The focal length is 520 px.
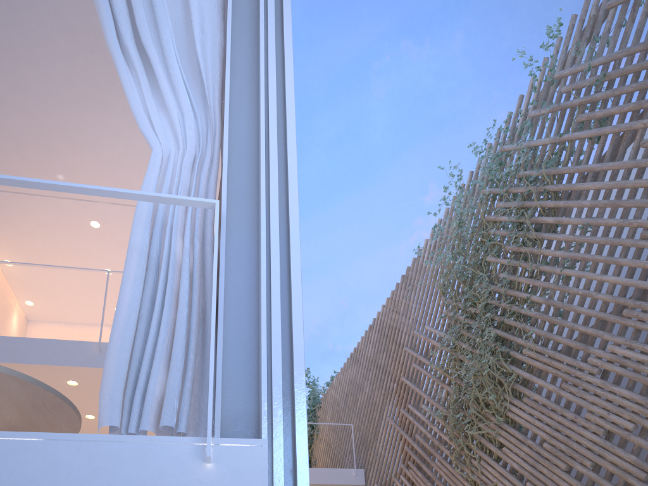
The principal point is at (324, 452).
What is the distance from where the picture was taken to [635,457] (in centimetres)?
217

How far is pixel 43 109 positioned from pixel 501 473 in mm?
3134

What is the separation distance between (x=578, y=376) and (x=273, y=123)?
6.31ft

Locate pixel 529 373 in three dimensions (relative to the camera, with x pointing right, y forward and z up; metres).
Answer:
(1.16, 2.92, 0.44)

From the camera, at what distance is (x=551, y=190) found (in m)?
2.76

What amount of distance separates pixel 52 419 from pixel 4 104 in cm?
220

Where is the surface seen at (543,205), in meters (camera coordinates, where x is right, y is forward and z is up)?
(1.19, 2.81, 1.33)

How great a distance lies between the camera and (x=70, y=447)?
820 mm

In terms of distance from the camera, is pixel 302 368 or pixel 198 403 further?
pixel 198 403

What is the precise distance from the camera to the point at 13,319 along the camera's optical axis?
401cm

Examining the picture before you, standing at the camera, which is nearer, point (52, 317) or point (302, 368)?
point (302, 368)

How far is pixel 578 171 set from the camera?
8.48 feet

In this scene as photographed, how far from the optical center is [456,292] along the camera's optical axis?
3.57m

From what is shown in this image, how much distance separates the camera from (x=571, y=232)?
268 centimetres

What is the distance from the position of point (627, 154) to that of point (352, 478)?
11.3ft

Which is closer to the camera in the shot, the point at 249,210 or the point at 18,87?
the point at 249,210

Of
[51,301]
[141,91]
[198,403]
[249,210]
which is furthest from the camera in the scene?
[51,301]

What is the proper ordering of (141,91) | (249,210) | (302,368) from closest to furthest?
(302,368) → (249,210) → (141,91)

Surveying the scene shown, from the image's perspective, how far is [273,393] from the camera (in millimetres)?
922

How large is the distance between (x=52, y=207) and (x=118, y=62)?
2.38 m

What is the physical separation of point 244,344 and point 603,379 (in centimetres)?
202

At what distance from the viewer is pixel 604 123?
2495 mm

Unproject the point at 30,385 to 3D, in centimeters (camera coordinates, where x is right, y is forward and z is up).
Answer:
(-74, 132, 17)
